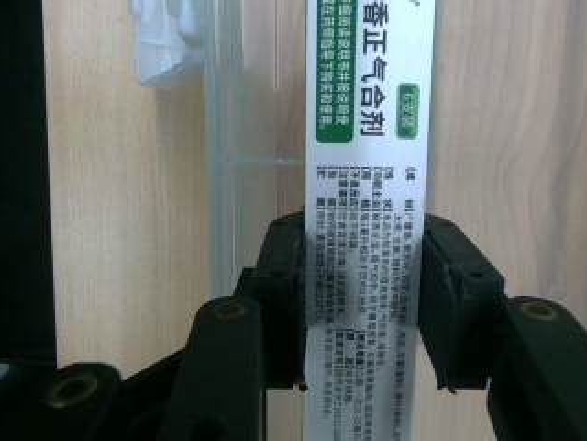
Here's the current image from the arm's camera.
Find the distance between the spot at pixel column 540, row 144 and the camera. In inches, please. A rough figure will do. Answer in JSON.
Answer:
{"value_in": 7}
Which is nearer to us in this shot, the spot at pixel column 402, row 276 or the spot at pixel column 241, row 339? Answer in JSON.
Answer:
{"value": "spot at pixel column 241, row 339"}
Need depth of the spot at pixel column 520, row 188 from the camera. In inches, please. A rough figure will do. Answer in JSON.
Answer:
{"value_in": 8}
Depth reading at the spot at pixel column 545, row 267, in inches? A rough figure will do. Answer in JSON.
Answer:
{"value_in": 8}
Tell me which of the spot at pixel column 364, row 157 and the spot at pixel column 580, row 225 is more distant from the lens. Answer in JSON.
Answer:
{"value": "spot at pixel column 580, row 225"}
